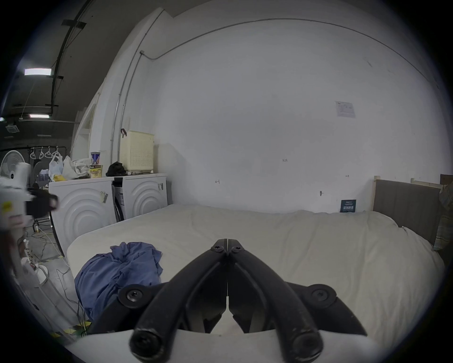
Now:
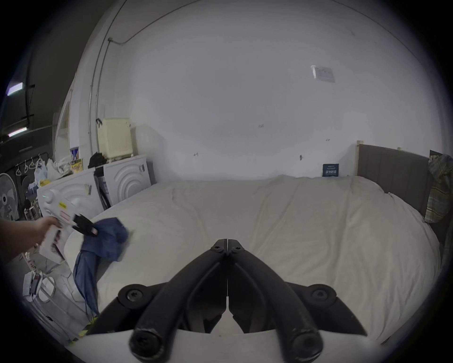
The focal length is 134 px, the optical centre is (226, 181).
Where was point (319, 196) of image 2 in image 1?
[338, 233]
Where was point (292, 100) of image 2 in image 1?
[315, 135]
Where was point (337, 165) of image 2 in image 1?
[354, 201]
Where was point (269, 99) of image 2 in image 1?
[294, 134]
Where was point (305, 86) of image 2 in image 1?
[328, 121]
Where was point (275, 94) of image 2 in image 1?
[300, 129]
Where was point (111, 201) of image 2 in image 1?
[125, 214]
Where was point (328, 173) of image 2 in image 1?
[345, 209]
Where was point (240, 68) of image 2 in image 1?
[267, 100]
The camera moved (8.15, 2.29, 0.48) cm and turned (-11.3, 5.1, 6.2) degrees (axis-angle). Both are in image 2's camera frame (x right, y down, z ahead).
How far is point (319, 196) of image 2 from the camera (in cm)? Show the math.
Match in image 1: (338, 233)
Lens distortion: too large to triangulate
Depth by eye ≈ 63.8 cm
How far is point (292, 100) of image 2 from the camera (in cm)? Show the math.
Match in image 1: (315, 135)
Lens distortion: too large to triangulate
Depth by eye ≈ 91.7 cm
